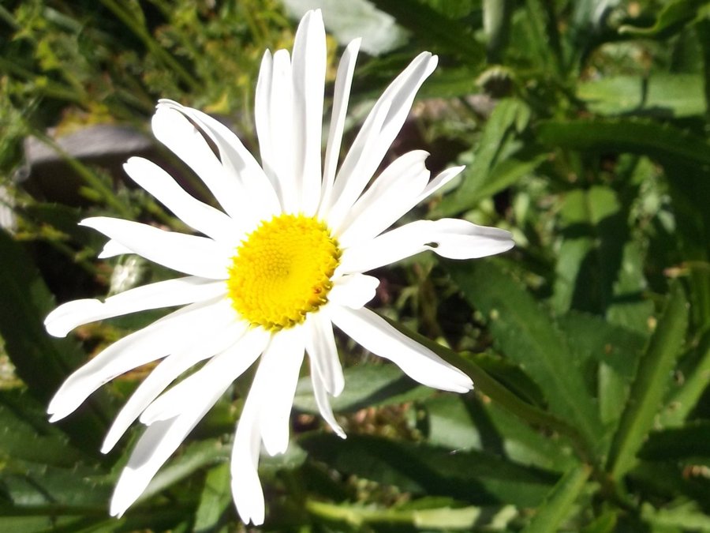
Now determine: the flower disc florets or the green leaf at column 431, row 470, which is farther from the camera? the green leaf
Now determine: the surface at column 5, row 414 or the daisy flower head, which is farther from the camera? the surface at column 5, row 414
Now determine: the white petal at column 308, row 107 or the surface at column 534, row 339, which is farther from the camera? the surface at column 534, row 339
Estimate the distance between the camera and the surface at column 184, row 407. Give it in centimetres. about 18.2 cm
